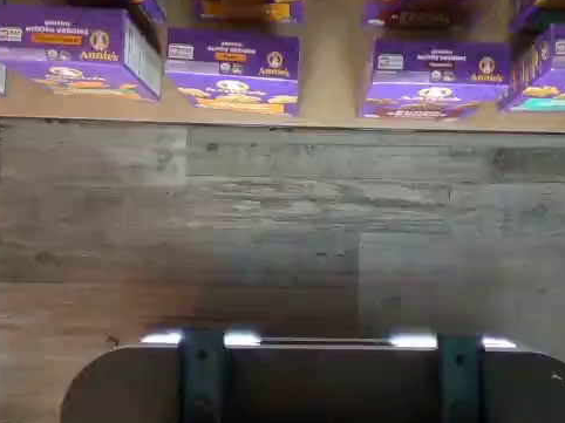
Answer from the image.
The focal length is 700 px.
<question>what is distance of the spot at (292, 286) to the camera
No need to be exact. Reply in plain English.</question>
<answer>That's 998mm.</answer>
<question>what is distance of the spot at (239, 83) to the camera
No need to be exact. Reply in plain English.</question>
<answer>That's 757mm.</answer>
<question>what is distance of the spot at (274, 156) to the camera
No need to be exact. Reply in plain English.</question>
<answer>That's 1005mm.</answer>
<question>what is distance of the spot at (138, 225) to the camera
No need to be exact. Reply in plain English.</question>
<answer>That's 1009mm.</answer>
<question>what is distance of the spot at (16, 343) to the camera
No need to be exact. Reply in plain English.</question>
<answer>That's 1012mm.</answer>
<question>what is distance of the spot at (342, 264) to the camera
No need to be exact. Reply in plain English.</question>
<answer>That's 997mm.</answer>
